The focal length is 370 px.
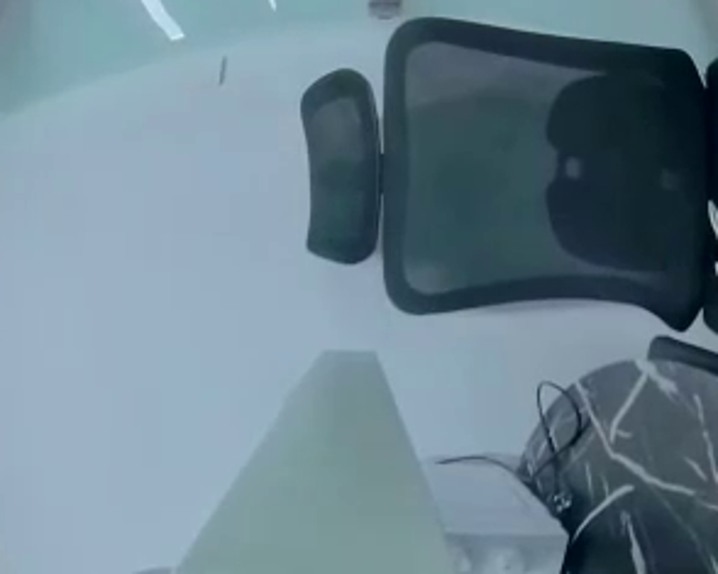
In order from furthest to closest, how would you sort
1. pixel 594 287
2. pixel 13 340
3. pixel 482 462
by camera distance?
1. pixel 13 340
2. pixel 482 462
3. pixel 594 287

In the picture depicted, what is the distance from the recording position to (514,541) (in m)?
0.399

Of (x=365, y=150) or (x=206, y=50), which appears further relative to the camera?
(x=206, y=50)

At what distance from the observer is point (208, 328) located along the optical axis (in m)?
0.799

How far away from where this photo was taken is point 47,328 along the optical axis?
835 mm

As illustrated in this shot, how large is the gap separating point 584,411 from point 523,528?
0.187m

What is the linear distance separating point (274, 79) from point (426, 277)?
2.039ft

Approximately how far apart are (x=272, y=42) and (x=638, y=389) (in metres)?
1.044

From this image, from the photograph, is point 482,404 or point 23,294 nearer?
point 482,404

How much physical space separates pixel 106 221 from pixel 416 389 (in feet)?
2.899

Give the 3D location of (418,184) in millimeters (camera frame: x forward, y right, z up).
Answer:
(672, 106, 183)

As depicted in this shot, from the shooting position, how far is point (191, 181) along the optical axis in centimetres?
85.5

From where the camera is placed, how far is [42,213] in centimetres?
88.6

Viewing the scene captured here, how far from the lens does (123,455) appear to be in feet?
2.525

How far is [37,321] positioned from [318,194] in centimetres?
87.2

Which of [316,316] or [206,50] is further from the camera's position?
[206,50]

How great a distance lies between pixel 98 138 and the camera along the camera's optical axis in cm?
90.0

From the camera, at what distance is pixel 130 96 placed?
908mm

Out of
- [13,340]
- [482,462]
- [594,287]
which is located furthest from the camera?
[13,340]

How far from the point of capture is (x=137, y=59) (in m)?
0.924

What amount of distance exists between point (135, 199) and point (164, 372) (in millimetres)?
452

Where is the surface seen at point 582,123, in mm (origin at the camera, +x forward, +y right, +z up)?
(572, 363, 282)

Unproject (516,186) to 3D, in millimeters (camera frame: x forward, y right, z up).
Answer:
(613, 260, 173)
